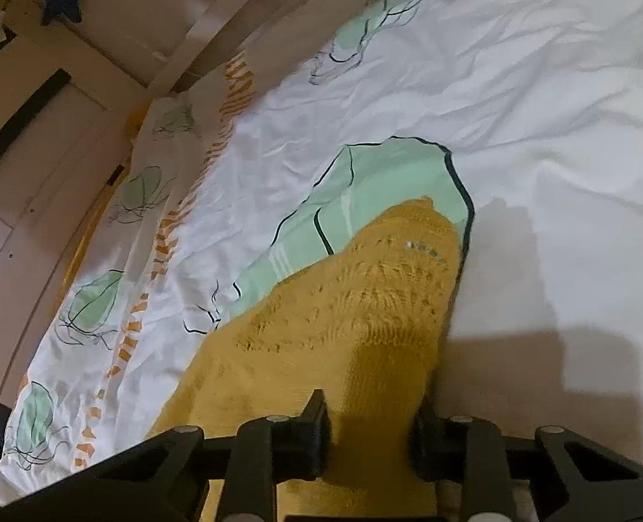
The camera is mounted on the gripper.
> i need the depth for point column 136, row 162
[A] 0.293 metres
[B] 0.422 metres
[C] 0.609 metres
[D] 0.878 metres
[D] 0.878 metres
> I want to know how far point column 319, row 101 is from the camera.
[A] 0.478 metres
[B] 1.787 metres
[C] 0.247 metres
[D] 0.924 metres
[A] 0.478 metres
> Camera distance of point column 388, row 148?
[A] 0.391 metres
[B] 0.274 metres
[B] 0.274 metres
> Can you estimate how far point column 319, row 101 is from point column 228, row 296?
[A] 0.135 metres
[B] 0.262 metres
[C] 0.509 metres
[D] 0.989 metres
[B] 0.262 metres
> Please report the distance between the lens and point column 221, row 347.
[A] 0.351 metres
[B] 0.202 metres
[C] 0.608 metres
[D] 1.053 metres
[B] 0.202 metres
> How far is it from point column 463, row 291 over to point column 136, row 162?
[A] 0.197 metres
[B] 0.899 metres
[C] 0.421 metres
[B] 0.899 metres
> In terms of distance from the camera, does point column 228, row 296 exceed point column 463, row 291?
[A] No
[B] Yes
[B] Yes
